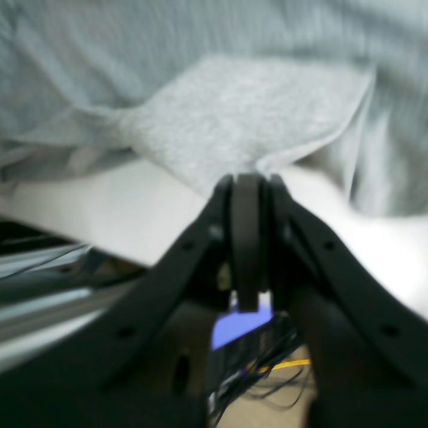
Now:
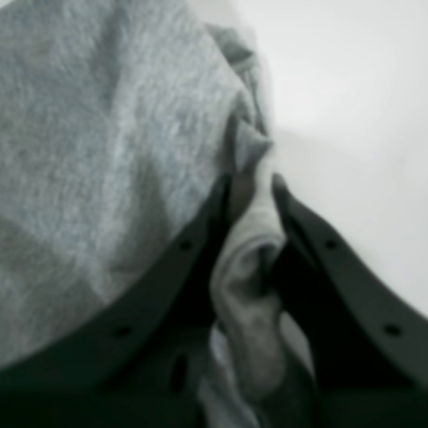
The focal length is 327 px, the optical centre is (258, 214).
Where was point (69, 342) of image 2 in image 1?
on the gripper
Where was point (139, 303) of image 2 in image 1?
on the gripper
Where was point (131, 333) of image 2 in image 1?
on the gripper
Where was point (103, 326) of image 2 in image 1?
on the gripper
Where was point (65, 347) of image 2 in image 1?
on the gripper
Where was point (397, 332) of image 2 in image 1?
on the gripper
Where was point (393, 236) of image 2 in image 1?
out of view
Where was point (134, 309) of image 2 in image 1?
on the gripper
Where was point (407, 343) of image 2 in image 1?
on the gripper
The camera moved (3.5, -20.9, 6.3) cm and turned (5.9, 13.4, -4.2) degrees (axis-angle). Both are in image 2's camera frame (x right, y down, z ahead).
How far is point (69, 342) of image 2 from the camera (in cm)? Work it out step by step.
Same point in image 1: it moves with the camera, so can't triangulate
Estimated depth ≈ 5.6 cm
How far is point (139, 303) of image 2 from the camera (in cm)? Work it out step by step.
Same point in image 1: it moves with the camera, so can't triangulate
Estimated depth ≈ 6.5 cm
